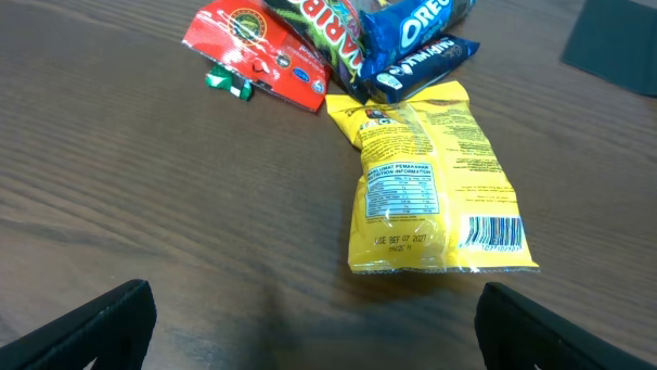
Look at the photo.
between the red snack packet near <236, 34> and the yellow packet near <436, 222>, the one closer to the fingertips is the yellow packet.
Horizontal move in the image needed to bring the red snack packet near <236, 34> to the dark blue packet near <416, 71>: right.
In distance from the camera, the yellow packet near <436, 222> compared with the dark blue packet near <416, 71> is closer.
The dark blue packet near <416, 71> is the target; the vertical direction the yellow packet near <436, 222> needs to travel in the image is up.
